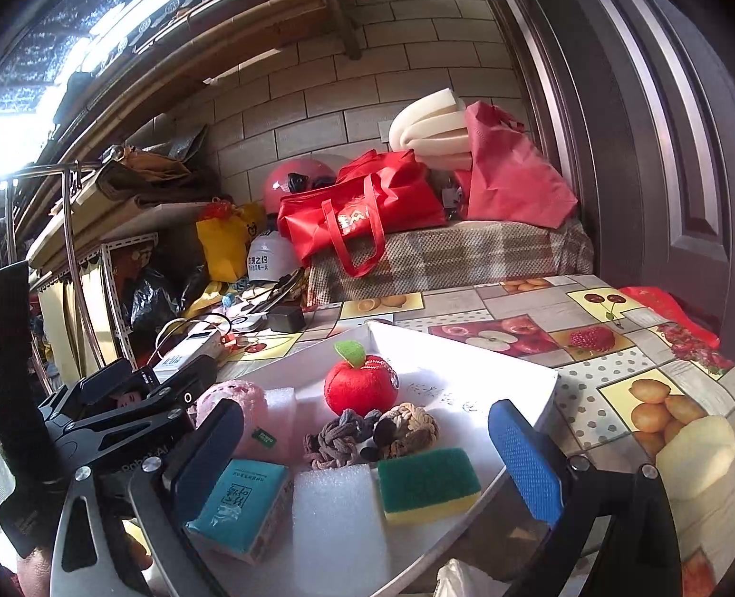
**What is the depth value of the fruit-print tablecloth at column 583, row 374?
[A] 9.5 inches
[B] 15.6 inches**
A

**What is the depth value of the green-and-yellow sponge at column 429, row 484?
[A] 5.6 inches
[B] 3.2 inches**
A

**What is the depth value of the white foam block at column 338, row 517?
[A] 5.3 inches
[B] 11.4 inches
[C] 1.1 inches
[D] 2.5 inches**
A

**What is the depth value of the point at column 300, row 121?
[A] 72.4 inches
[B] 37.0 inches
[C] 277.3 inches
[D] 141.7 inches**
B

